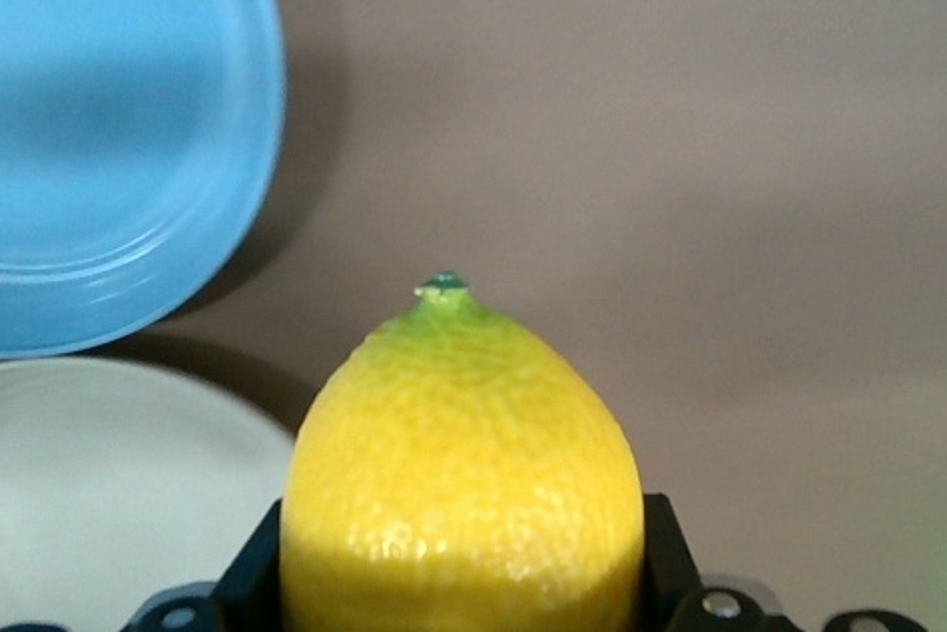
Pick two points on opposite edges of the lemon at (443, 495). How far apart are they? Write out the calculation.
Real size ~ 5.6 cm
Edge pixels: (284, 495), (640, 495)
Size in the image = 640 - 284 = 356 px
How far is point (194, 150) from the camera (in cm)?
24.5
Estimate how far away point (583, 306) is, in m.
0.274
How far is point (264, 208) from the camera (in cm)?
25.6
